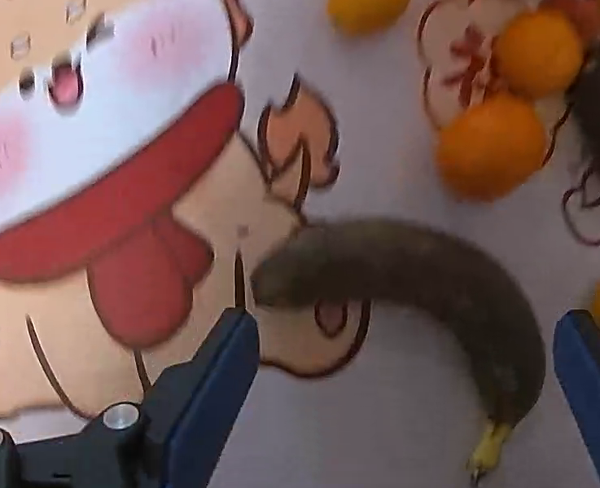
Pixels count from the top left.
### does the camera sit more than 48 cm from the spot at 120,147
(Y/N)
N

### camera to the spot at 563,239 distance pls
21.5 cm

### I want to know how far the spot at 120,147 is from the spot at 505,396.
19.2 cm

